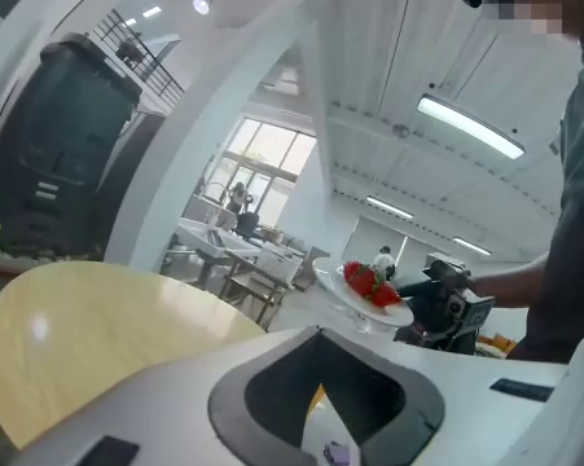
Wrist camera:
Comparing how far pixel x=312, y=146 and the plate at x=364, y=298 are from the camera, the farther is pixel x=312, y=146.
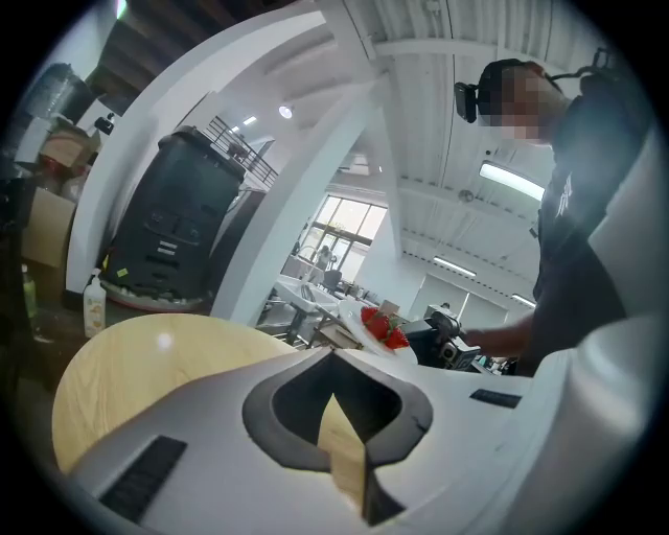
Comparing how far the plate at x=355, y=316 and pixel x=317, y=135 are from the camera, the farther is pixel x=317, y=135.
